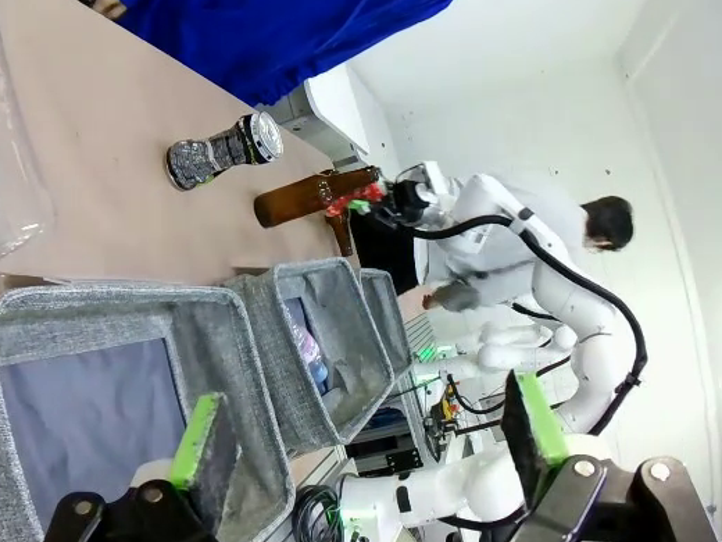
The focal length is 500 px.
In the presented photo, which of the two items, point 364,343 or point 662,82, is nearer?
point 364,343

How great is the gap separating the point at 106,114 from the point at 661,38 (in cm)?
316.9

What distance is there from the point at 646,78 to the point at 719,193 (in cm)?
93.0

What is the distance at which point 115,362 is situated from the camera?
15.34 inches

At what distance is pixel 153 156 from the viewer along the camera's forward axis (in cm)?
52.2

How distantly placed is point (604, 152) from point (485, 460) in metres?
2.75

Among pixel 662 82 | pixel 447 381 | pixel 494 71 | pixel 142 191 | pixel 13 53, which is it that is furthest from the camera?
pixel 494 71

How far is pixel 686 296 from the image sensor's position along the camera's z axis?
279.8cm

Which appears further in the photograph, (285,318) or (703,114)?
(703,114)

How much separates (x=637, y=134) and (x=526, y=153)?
80.1 centimetres

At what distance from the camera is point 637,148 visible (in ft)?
9.69

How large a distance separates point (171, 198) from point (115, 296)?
24.1 centimetres

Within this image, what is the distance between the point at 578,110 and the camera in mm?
3099

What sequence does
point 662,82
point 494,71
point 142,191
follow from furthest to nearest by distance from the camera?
point 494,71 → point 662,82 → point 142,191

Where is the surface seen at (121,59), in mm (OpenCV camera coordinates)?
(-271, -239, 491)

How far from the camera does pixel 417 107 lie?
11.012ft

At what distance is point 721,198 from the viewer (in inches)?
91.66

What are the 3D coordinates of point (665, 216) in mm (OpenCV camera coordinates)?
(1996, -349, 2872)

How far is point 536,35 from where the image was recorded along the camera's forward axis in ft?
8.87

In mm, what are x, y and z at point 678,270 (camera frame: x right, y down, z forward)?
(2060, 4, 2827)

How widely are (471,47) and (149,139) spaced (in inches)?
105.53

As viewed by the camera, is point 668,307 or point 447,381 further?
point 668,307

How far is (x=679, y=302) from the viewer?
9.225 feet
